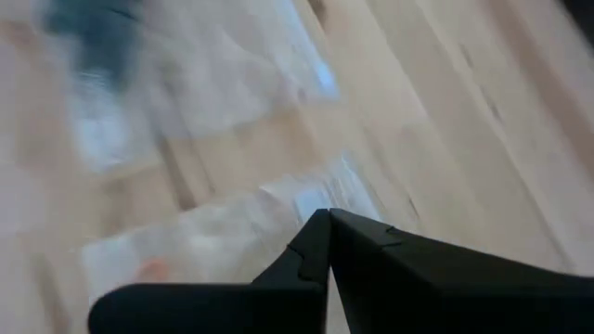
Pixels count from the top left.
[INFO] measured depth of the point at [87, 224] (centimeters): 15.5
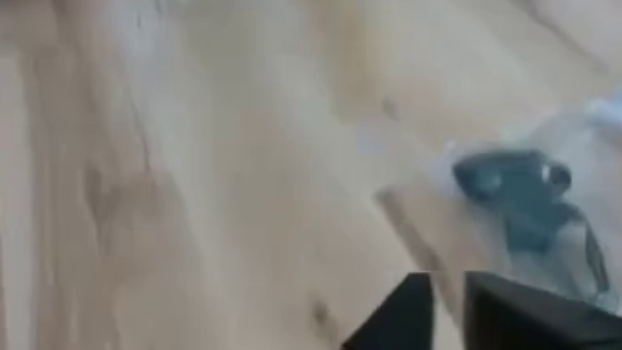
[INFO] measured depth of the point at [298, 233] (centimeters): 28.9
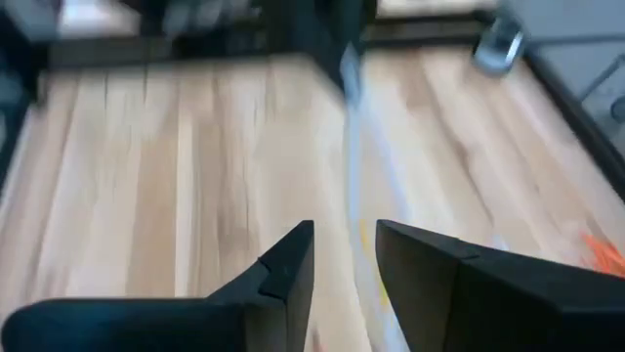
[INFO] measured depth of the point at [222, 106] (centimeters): 42.6
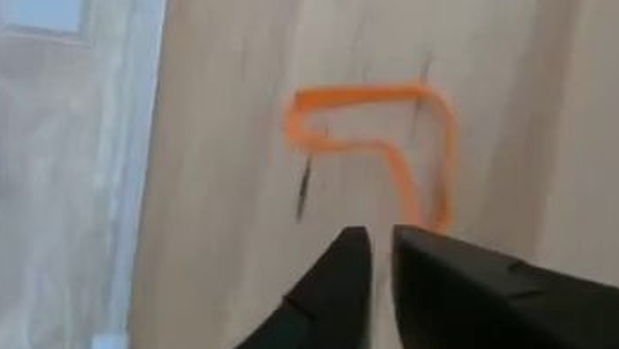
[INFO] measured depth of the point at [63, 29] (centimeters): 17.3
